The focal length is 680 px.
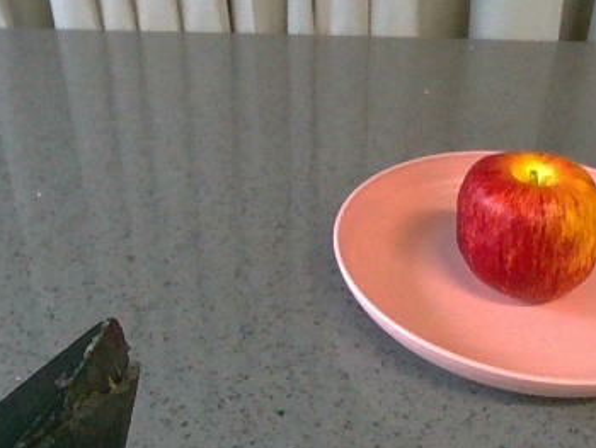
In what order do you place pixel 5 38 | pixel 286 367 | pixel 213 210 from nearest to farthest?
1. pixel 286 367
2. pixel 213 210
3. pixel 5 38

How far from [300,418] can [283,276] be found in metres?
0.095

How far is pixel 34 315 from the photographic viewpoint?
0.338m

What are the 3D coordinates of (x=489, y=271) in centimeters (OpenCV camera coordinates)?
(9.1, 2.3, 32.0)

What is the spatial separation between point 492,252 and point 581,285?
6.6cm

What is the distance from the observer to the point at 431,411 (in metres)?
0.281

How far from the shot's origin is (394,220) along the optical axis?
0.388m

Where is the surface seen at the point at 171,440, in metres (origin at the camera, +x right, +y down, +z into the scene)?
(-0.049, 0.084, 0.272)

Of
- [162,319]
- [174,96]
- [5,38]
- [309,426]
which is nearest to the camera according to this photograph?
[309,426]

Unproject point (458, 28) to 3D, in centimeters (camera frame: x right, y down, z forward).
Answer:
(17.7, -21.5, 72.6)

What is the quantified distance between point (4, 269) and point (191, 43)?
393 mm

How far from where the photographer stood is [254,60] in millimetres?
654

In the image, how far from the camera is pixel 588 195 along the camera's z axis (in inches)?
12.03

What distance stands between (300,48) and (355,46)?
57 millimetres

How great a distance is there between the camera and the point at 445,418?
0.278 metres

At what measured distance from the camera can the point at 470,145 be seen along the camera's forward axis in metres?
0.495

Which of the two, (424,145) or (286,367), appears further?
(424,145)

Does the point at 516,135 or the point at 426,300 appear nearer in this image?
the point at 426,300

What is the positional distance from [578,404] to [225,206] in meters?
0.231

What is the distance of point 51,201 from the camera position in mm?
429

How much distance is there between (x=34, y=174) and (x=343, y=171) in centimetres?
20.5

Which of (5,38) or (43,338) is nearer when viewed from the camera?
(43,338)

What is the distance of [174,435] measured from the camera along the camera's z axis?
10.81 inches
